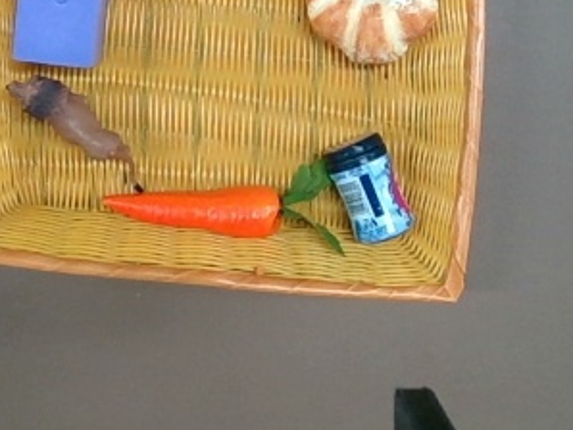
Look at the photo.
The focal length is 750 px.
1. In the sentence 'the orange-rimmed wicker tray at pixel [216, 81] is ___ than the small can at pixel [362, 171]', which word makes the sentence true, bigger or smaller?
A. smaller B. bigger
B
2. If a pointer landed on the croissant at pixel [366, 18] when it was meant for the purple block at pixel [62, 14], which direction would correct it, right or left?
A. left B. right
A
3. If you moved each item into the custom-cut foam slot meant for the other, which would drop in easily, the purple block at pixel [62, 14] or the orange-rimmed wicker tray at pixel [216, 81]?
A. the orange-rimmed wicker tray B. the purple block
B
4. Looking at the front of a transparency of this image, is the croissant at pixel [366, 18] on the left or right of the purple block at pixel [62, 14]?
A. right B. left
A
